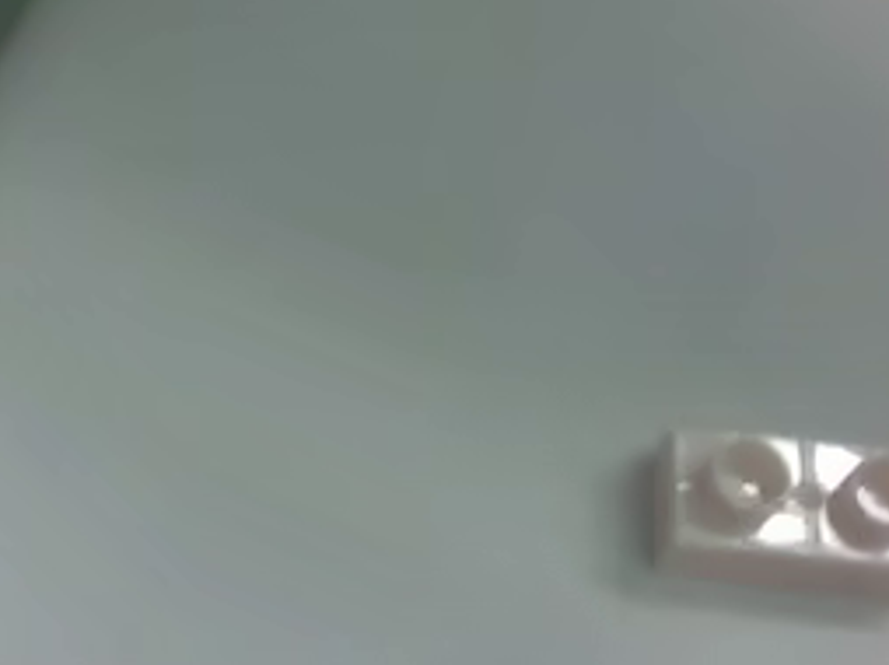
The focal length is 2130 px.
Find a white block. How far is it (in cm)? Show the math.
Pixel: (757, 505)
Endpoints: (790, 585), (808, 442)
Span in pixels = √((808 − 790)² + (585 − 442)²) = 144 px
True span ≈ 1.7 cm
Distance from the camera = focal length × true span / span in pixels = 2130 × 1.7 / 144 = 25.1 cm
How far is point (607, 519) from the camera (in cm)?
25.6
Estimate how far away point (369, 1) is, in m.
0.287
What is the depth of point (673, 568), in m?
0.251
